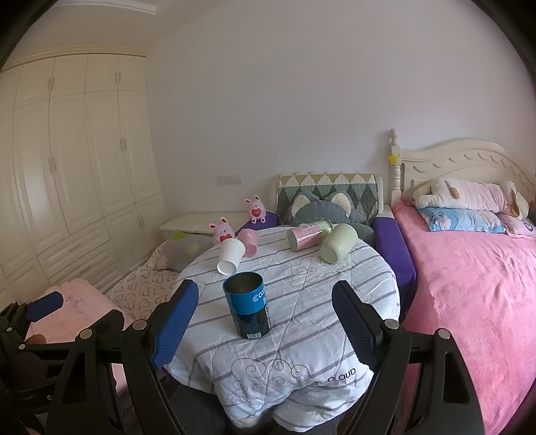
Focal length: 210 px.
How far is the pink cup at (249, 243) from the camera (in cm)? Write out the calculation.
True size ≈ 8.6 cm
Edge pixels: (244, 228), (254, 255)
Apparent size = √((254 − 244)² + (255 − 228)²) = 29 px
Distance = focal length × true size ÷ apparent size = 210 × 8.6 ÷ 29 = 62.3 cm
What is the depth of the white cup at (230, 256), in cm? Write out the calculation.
True size ≈ 5.9 cm
Edge pixels: (219, 255), (241, 258)
Apparent size = √((241 − 219)² + (258 − 255)²) = 22 px
Distance = focal length × true size ÷ apparent size = 210 × 5.9 ÷ 22 = 56.3 cm
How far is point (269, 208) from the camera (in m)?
1.430
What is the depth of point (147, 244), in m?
1.973
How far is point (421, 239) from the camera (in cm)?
77.3
